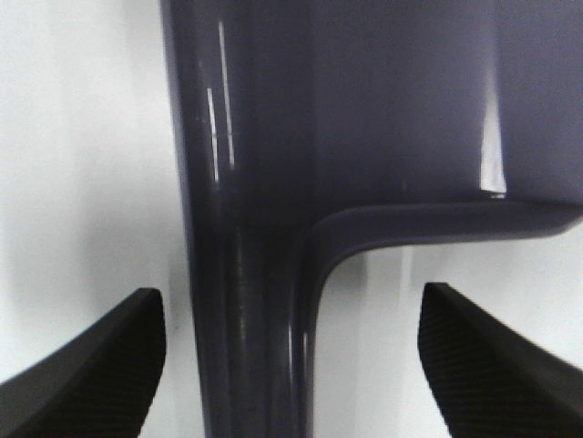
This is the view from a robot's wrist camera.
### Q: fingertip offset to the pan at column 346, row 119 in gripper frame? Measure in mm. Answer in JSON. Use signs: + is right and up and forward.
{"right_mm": 16, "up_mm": 50, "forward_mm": 19}

